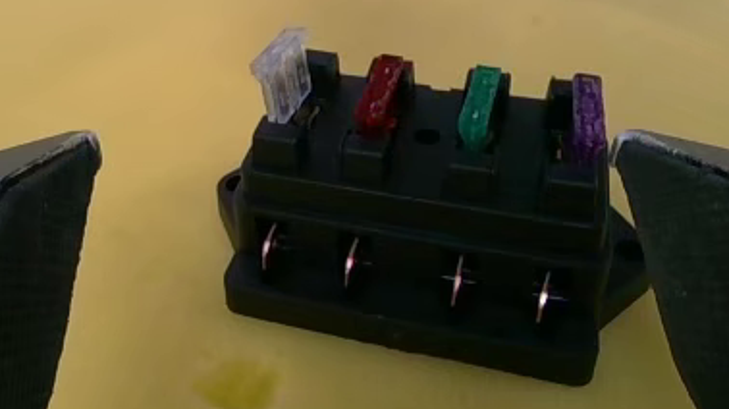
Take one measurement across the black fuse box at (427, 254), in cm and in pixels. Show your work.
Actual size ≈ 5.0 cm
Edges: (408, 351), (462, 90)
Size in the image = √((462 - 408)² + (351 - 90)²) = 267 px
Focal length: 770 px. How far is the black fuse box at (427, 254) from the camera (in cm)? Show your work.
Distance from the camera = focal length · actual size / size in the image = 770 · 5.0 / 267 = 14.4 cm
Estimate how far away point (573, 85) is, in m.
0.13
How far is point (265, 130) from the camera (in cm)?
14.2
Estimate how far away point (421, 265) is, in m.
0.13
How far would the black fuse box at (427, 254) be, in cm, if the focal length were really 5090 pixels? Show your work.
Distance from the camera = focal length · actual size / size in the image = 5090 · 5.0 / 267 = 95.3 cm
